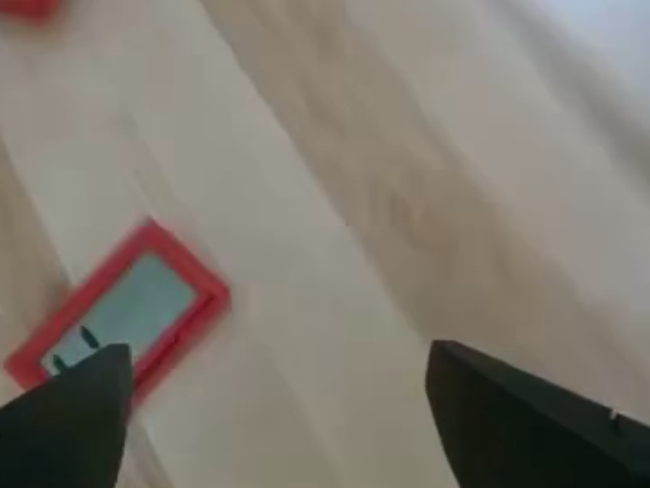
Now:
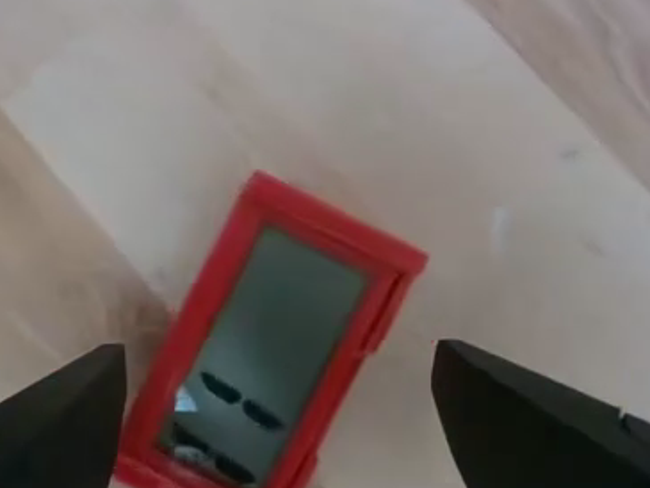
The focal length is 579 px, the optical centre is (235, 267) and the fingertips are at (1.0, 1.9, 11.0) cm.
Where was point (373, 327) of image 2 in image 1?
[190, 317]
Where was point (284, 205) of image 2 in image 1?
[157, 238]
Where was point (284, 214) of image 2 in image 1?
[157, 245]
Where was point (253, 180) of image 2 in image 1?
[144, 222]
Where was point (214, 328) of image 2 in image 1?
[97, 302]
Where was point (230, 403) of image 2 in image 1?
[92, 348]
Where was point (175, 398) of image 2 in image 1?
[60, 337]
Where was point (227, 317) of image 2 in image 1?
[105, 294]
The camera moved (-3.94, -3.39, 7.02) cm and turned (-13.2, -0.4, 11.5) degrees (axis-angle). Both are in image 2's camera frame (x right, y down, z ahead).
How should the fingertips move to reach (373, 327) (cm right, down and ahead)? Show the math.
Same point in image 1: (190, 317)
Lens distortion: small
Corrected for the turn = (190, 317) rotated by (13.2, 0.4, -11.5) degrees = (191, 191)
Disparity in x = 191 - 373 = -182 px
Pixels from centre = 191 - 235 = -44 px
Depth = (focal length × move right - pixels from centre × move ahead) / disparity = (579 × (-3.94) - (-44) × 7.02) / (-182) = (-2281.26 - (-308.88)) / (-182) = -1972.38 / (-182) = 10.8 cm
Right of the camera = (x - centre x) × depth / focal length = (373 - 235) × 10.8 / 579 = 2.6 cm
Down from the camera = (y - centre y) × depth / focal length = (327 - 267) × 10.8 / 579 = 1.1 cm
Offset = (right, down, depth) - fingertips = (2.6, 1.1, 10.8) - (1.0, 1.9, 11.0) = (1.6, -0.8, -0.2) cm
Between the fingers? yes
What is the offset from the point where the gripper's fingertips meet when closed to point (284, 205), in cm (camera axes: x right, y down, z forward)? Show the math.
Same point in image 1: (157, 238)
Lens distortion: small
Corrected for the turn = (157, 238) rotated by (13.2, 0.4, -11.5) degrees = (140, 118)
Disparity in x = 140 - 284 = -144 px
Pixels from centre = 140 - 235 = -95 px
Depth = (focal length × move right - pixels from centre × move ahead) / disparity = (579 × (-3.94) - (-95) × 7.02) / (-144) = (-2281.26 - (-666.9)) / (-144) = -1614.36 / (-144) = 11.2 cm
Right of the camera = (x - centre x) × depth / focal length = (284 - 235) × 11.2 / 579 = 0.9 cm
Down from the camera = (y - centre y) × depth / focal length = (205 - 267) × 11.2 / 579 = -1.2 cm
Offset = (right, down, depth) - fingertips = (0.9, -1.2, 11.2) - (1.0, 1.9, 11.0) = (-0.1, -3.1, 0.2) cm
Between the fingers? no
